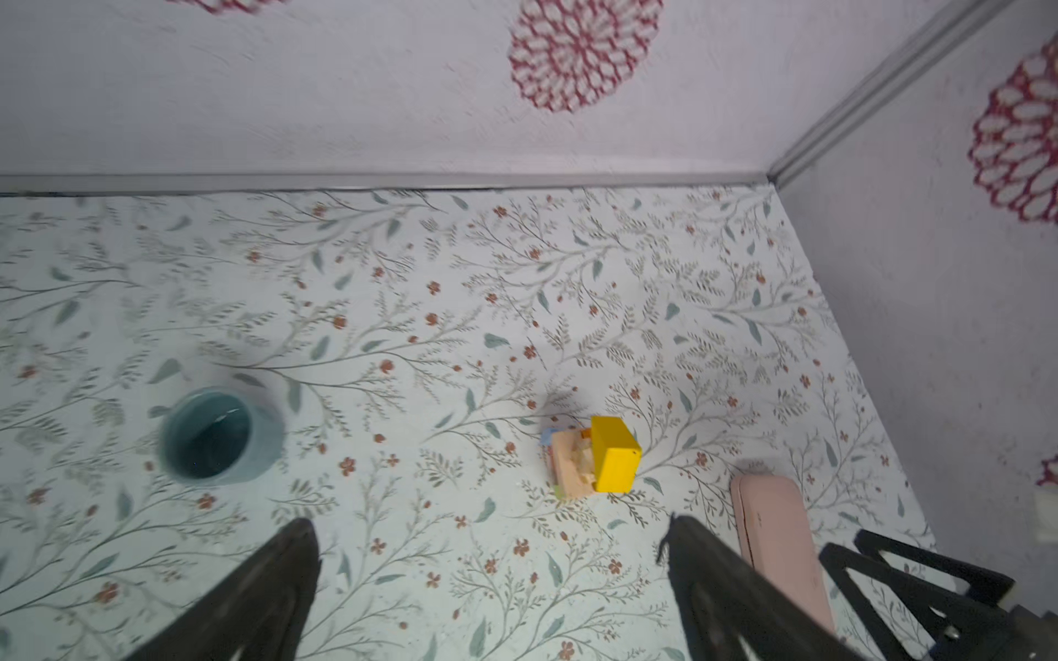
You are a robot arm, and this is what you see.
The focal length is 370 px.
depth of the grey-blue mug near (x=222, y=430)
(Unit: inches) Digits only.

14.6

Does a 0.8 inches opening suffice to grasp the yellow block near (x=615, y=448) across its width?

no

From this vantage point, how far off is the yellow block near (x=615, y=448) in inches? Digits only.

11.5

